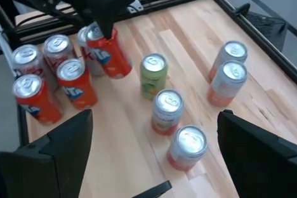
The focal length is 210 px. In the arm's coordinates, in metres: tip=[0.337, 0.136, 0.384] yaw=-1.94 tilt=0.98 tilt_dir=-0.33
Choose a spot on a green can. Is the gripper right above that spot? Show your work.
Green can: pixel (154, 74)
Spot straight below the gripper: (155, 187)
Error right in the picture ≈ 0.008 m
Error up in the picture ≈ 0.245 m
Picture right, in the arm's axes = (cos(yaw), sin(yaw)) = (cos(-1.94), sin(-1.94)) = (-0.361, -0.933)
Picture up, in the arm's axes = (-sin(yaw), cos(yaw)) = (0.933, -0.361)
Move = error right · picture right + error up · picture up = 0.008 · (-0.361, -0.933) + 0.245 · (0.933, -0.361) = (0.226, -0.096) m
Target = tip + move = (0.337, 0.136) + (0.226, -0.096) = (0.563, 0.040) m
Length of the move = √(0.226² + (-0.096)²) = 0.246 m
Lined up (within 0.02 m)? 0.246 ≥ 0.02, so no
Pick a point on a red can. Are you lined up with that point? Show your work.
Red can: pixel (111, 55)
Spot straight below the gripper: (155, 187)
Error right in the picture ≈ -0.076 m
Error up in the picture ≈ 0.239 m
Picture right, in the arm's axes = (cos(yaw), sin(yaw)) = (cos(-1.94), sin(-1.94)) = (-0.361, -0.933)
Picture up, in the arm's axes = (-sin(yaw), cos(yaw)) = (0.933, -0.361)
Move = error right · picture right + error up · picture up = -0.076 · (-0.361, -0.933) + 0.239 · (0.933, -0.361) = (0.250, -0.015) m
Target = tip + move = (0.337, 0.136) + (0.250, -0.015) = (0.587, 0.121) m
Length of the move = √(0.250² + (-0.015)²) = 0.250 m
Lined up (within 0.02 m)? 0.250 ≥ 0.02, so no
